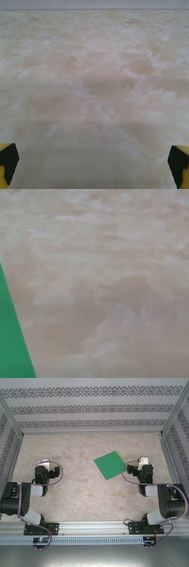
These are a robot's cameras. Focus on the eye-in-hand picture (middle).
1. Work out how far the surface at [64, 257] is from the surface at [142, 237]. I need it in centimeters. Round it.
7
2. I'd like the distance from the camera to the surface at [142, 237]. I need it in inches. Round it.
11
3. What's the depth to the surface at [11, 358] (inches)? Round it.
8
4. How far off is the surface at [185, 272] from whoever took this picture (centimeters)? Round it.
25
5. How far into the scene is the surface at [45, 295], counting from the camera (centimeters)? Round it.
25
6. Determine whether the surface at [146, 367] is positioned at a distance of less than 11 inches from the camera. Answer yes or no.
yes
